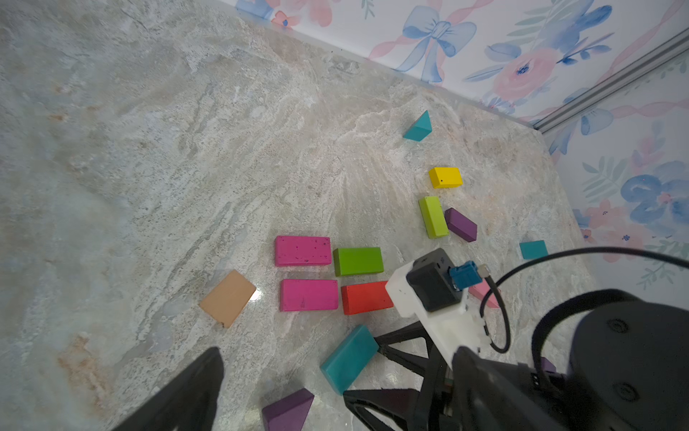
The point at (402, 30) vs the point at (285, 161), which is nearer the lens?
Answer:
the point at (285, 161)
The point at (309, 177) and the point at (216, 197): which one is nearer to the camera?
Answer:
the point at (216, 197)
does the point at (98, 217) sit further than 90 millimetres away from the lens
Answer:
yep
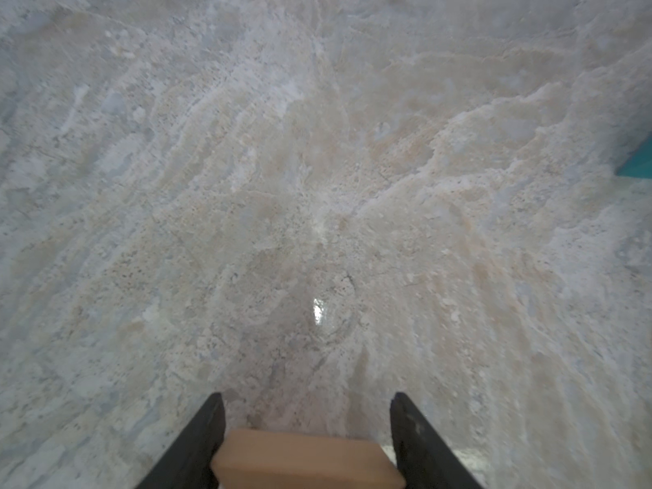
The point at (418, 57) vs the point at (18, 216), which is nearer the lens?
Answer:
the point at (18, 216)
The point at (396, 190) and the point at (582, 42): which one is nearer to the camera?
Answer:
the point at (396, 190)
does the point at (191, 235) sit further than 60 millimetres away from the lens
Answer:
yep
